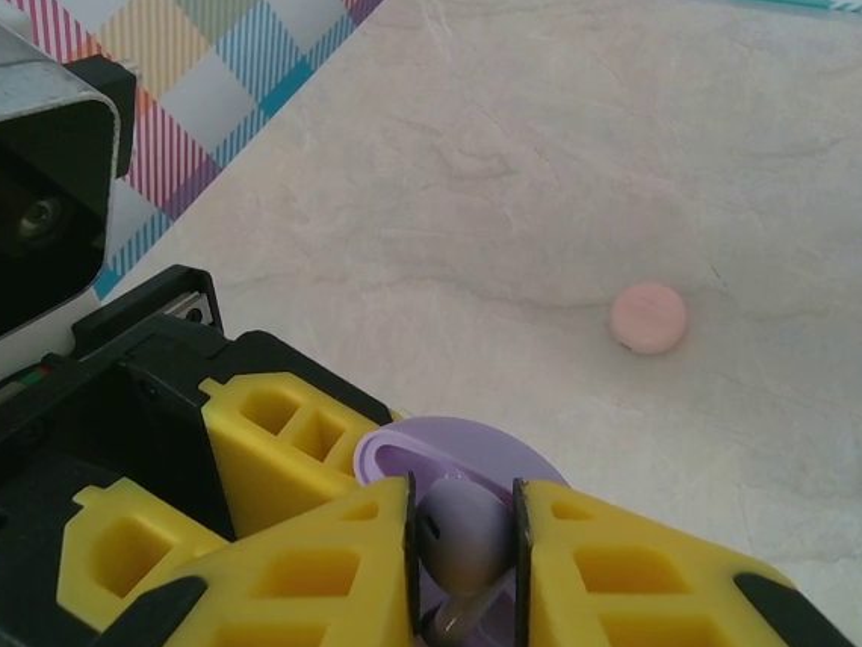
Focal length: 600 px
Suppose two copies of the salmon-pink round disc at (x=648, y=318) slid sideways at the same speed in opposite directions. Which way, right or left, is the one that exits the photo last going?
Left.
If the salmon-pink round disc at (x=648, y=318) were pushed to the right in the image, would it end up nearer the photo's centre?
No.
